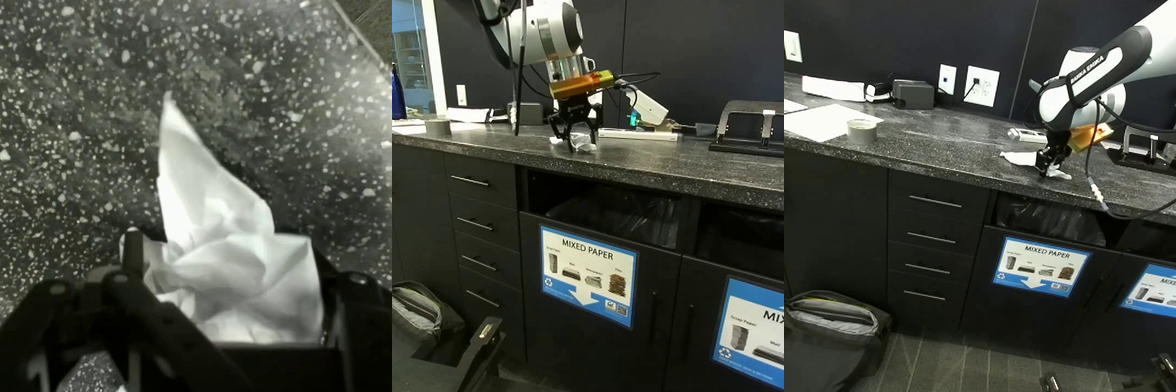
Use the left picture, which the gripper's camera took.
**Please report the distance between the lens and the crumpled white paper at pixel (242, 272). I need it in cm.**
15.2 centimeters.

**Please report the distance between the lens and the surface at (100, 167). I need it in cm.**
17.0 centimeters.

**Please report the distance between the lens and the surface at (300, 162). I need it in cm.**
16.0 centimeters.

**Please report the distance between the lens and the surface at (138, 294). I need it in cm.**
11.3 centimeters.

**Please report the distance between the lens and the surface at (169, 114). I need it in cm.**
15.7 centimeters.

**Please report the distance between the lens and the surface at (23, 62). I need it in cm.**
15.5 centimeters.

